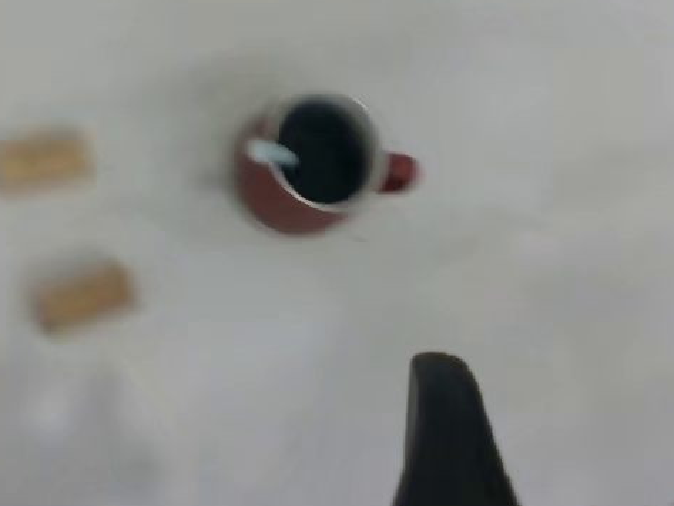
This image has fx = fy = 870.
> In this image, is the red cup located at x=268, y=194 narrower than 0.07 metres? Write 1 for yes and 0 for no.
0
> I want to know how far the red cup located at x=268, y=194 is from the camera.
0.550 metres.
